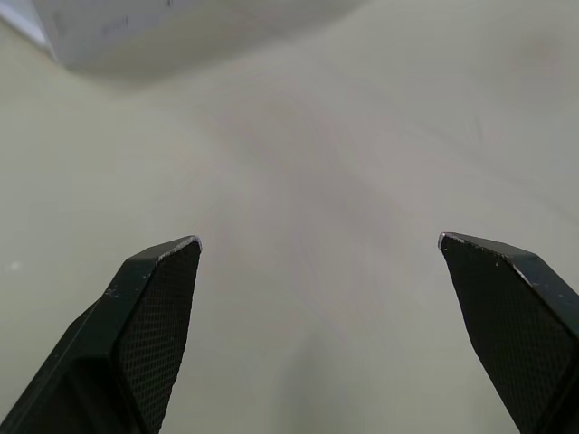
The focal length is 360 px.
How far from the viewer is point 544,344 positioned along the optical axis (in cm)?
6.1

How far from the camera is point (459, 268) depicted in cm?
9.2

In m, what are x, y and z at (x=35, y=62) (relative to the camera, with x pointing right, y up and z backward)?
(-0.153, 0.091, -0.212)

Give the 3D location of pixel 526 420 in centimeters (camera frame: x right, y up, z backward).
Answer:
(4.4, -3.9, -6.6)

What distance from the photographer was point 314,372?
12.5 cm

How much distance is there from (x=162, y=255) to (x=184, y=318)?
1.8 centimetres

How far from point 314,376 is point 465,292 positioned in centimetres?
6.3

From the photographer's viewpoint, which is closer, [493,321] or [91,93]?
[493,321]

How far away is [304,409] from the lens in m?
0.116

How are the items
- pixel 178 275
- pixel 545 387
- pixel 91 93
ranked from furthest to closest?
pixel 91 93, pixel 178 275, pixel 545 387

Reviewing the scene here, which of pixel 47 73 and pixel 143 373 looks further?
pixel 47 73

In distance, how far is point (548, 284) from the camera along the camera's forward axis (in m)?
0.065

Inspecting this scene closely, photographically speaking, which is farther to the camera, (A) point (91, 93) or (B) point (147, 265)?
(A) point (91, 93)

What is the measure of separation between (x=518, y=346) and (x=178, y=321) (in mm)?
71

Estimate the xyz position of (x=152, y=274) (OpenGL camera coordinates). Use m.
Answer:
(-0.027, -0.012, -0.070)

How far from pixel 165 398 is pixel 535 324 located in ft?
0.237

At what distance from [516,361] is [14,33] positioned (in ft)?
0.983

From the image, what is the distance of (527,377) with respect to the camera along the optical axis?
2.56 inches

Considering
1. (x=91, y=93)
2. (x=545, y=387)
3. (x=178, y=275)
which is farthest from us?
(x=91, y=93)

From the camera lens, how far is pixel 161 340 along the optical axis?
7.1 centimetres

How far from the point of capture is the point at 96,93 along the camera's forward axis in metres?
0.208

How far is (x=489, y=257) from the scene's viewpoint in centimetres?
7.7
